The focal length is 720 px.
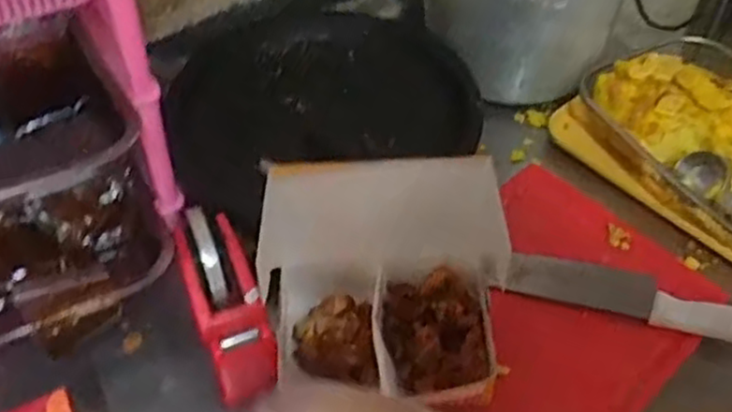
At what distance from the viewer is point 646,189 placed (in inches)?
29.81

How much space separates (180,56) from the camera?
0.820 meters

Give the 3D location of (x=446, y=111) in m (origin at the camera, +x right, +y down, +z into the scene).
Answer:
(0.087, -0.101, 0.772)

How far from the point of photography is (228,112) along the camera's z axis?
0.807 metres

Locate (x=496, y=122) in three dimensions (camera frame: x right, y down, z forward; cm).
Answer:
(15.3, -9.8, 84.1)

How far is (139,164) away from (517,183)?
0.376m

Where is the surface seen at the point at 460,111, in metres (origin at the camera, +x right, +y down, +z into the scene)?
(0.101, -0.101, 0.772)

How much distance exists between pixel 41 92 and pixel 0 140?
0.060m

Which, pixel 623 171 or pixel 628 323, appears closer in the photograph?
pixel 628 323

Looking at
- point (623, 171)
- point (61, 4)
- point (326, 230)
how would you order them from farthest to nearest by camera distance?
point (623, 171) → point (326, 230) → point (61, 4)

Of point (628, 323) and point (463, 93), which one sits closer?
point (628, 323)

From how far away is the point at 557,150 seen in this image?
2.637ft

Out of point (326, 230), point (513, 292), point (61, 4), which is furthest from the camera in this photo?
point (513, 292)

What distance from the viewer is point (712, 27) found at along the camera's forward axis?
1335 millimetres

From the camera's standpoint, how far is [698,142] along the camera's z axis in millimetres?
777

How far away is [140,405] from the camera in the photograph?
71.9 cm

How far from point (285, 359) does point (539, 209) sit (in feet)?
0.985

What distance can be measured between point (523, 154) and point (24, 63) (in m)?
0.506

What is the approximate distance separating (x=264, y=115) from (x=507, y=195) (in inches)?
11.12

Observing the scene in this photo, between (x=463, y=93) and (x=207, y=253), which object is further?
(x=463, y=93)

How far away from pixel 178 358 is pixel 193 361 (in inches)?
0.61

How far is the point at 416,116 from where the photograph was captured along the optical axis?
77.8cm

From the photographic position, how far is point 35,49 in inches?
23.82
